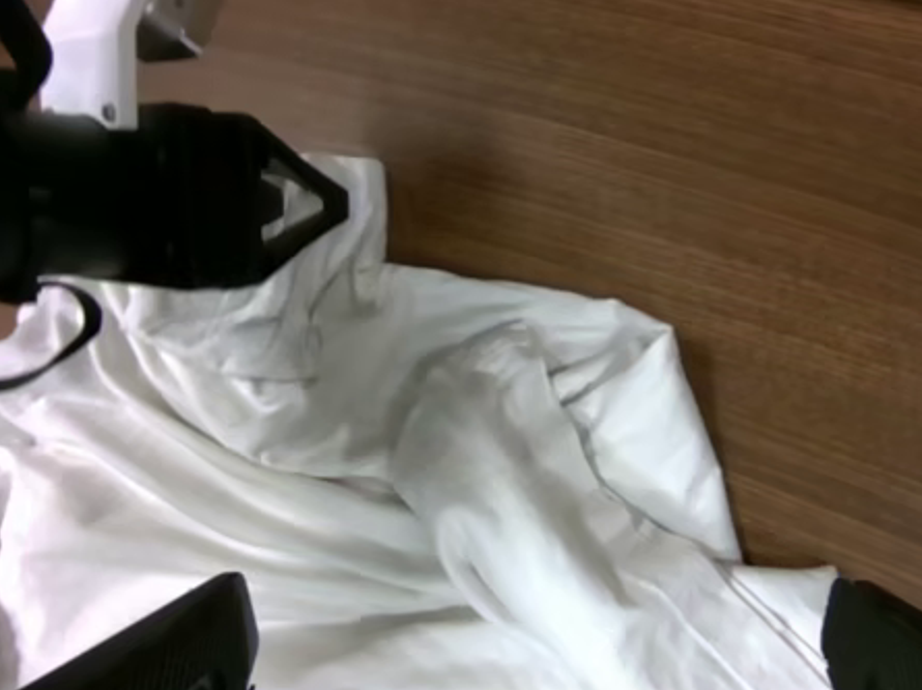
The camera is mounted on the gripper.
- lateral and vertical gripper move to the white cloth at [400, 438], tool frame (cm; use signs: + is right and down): -7.6, 9.9
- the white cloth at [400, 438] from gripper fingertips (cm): 24.5
